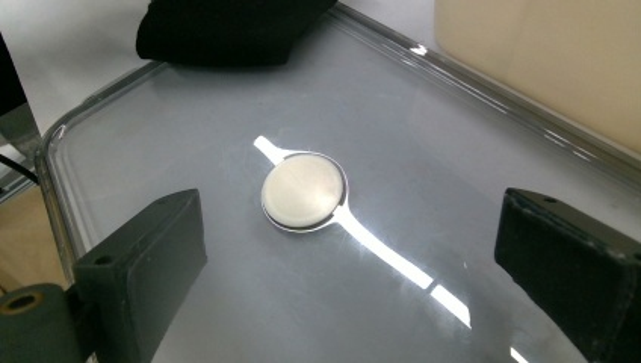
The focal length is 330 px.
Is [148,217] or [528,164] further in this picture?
[528,164]

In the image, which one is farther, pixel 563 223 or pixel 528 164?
pixel 528 164

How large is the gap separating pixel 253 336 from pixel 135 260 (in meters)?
0.073

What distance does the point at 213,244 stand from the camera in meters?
0.142

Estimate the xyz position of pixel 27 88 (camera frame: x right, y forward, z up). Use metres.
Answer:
(-0.209, 0.233, 0.066)

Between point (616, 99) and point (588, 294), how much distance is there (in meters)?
0.096

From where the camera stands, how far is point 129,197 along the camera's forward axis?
0.539ft

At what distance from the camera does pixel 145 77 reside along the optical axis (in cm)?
21.2

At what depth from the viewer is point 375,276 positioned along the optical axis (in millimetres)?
123

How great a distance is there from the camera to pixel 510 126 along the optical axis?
5.74 inches

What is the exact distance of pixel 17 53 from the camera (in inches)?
10.30

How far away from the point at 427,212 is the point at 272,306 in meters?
0.071

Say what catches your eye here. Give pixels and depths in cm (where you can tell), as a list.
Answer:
- small white disc [303, 189]: 14.1 cm
- clear tray [150, 136]

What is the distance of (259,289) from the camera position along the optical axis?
0.419ft

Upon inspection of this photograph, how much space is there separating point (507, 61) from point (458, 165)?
5.4cm

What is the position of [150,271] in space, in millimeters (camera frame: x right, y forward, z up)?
(-33, 64, -18)

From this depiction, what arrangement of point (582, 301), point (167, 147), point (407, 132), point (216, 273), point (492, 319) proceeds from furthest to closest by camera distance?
point (167, 147) → point (407, 132) → point (216, 273) → point (492, 319) → point (582, 301)

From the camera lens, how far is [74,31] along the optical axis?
265mm
